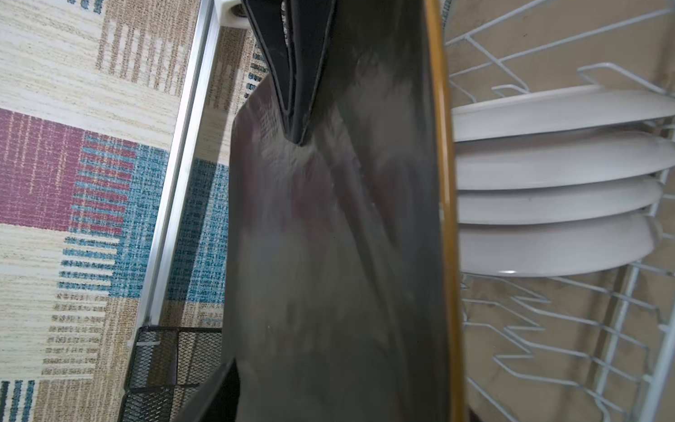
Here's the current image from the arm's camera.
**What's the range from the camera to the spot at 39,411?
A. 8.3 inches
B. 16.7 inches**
B.

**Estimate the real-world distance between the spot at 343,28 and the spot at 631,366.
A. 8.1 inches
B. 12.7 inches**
B.

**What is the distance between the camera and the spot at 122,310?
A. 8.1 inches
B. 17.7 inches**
B.

